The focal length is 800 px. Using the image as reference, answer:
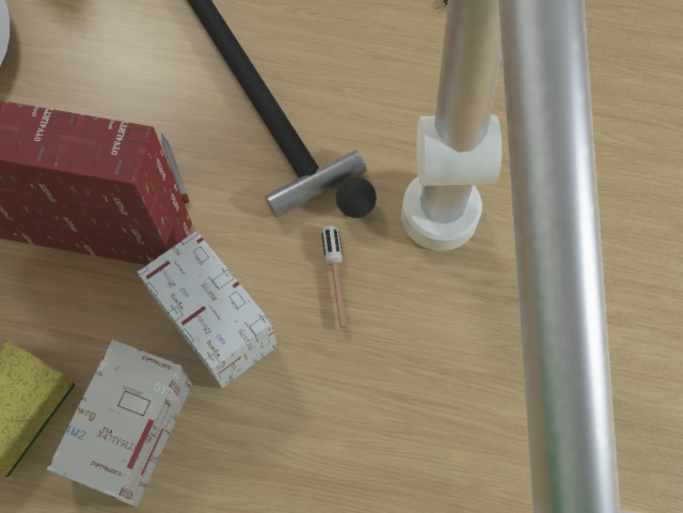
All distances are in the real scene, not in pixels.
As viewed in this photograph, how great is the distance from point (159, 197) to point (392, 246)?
0.252 m

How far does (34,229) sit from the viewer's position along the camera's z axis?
0.798 metres

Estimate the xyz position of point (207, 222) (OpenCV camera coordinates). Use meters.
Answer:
(-0.142, -0.036, 0.855)

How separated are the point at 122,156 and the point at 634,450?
21.33 inches

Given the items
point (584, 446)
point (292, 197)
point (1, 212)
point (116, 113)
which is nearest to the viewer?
point (584, 446)

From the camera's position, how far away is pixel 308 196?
84.6cm

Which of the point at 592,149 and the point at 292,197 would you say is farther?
the point at 292,197

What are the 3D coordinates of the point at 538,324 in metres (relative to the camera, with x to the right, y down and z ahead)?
(0.108, 0.037, 0.441)

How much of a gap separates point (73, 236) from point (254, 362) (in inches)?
8.61

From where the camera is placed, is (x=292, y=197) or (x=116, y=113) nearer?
(x=292, y=197)

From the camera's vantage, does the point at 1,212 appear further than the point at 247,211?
No

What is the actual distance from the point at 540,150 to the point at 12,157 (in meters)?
0.441

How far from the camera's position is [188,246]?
30.06 inches

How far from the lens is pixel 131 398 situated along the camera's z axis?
2.340 feet

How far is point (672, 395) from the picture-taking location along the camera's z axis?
78.7 cm

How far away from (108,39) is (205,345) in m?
0.427

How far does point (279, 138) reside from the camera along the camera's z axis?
0.870 metres

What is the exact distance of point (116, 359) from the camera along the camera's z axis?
726mm

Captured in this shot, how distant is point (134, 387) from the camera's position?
71.7cm

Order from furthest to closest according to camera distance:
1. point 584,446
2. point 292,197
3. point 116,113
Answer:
point 116,113
point 292,197
point 584,446

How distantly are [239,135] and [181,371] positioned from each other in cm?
28.9

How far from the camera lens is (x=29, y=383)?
0.748 metres

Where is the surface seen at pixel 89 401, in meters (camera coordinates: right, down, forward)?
(-0.223, 0.128, 0.712)
